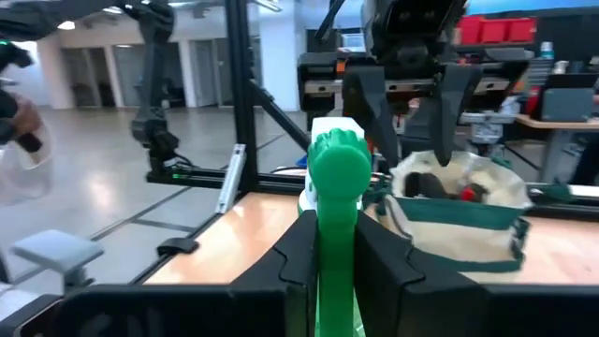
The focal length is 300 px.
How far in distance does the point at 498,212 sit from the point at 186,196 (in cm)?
292.6

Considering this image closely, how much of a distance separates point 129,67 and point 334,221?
5.803 metres

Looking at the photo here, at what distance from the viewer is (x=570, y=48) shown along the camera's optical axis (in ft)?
11.796

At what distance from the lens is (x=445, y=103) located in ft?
0.755

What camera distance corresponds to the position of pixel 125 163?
3.841m

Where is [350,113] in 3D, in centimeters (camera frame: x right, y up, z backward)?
(4.4, 5.0, -26.6)

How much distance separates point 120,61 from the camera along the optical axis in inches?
191.12

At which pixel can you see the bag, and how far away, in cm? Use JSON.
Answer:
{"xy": [458, 211], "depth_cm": 24.4}

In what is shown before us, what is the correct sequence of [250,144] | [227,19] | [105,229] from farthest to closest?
1. [105,229]
2. [250,144]
3. [227,19]

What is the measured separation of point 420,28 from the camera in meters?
0.233

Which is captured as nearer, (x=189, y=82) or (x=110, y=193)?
(x=110, y=193)

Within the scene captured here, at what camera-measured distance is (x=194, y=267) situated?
415 mm

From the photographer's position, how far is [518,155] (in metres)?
3.084

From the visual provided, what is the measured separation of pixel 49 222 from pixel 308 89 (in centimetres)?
293.6

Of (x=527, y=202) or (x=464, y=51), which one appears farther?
(x=464, y=51)

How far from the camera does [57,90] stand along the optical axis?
4645 millimetres

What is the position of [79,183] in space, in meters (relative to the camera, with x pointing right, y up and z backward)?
(-2.359, -0.143, -3.181)

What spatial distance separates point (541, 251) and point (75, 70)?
19.597 feet
